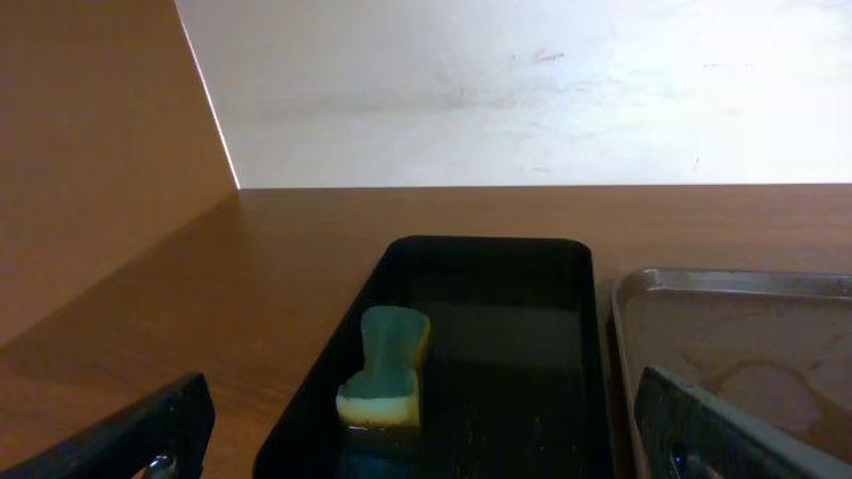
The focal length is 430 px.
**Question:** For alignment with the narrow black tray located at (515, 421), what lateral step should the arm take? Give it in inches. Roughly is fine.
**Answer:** right by 2

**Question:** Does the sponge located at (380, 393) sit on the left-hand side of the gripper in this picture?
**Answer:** Yes.

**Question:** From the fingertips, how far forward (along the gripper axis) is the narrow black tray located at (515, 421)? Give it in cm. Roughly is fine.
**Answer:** 13

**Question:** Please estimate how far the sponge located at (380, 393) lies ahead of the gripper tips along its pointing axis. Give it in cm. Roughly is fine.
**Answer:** 14

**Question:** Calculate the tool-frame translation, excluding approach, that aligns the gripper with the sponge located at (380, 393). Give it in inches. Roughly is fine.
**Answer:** left by 1; down by 6

